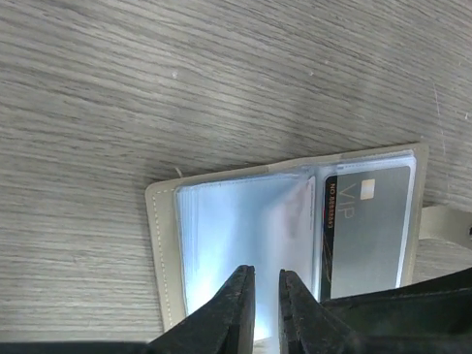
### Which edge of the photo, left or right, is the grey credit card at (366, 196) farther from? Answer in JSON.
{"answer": "left"}

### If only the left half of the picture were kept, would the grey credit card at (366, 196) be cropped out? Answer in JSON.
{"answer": "yes"}

